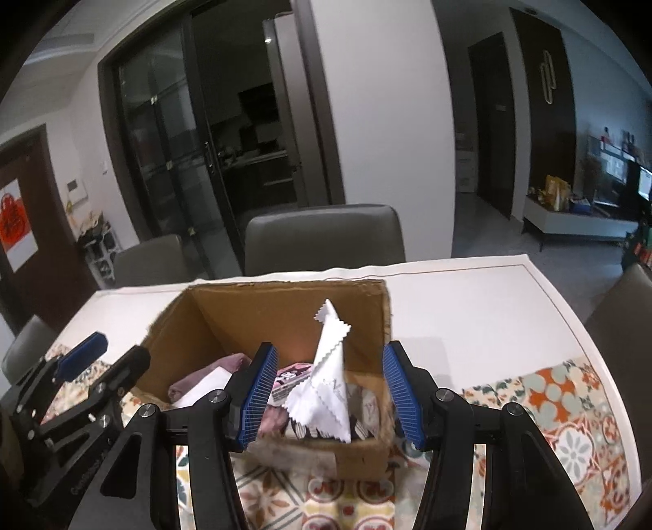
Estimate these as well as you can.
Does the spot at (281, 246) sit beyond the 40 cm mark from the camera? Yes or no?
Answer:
yes
